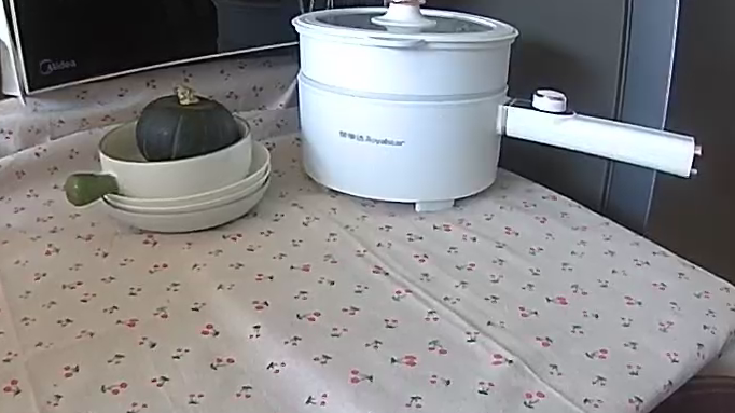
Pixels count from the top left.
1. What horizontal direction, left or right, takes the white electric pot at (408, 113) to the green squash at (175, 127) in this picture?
Left.
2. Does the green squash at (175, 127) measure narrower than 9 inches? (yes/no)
Yes.
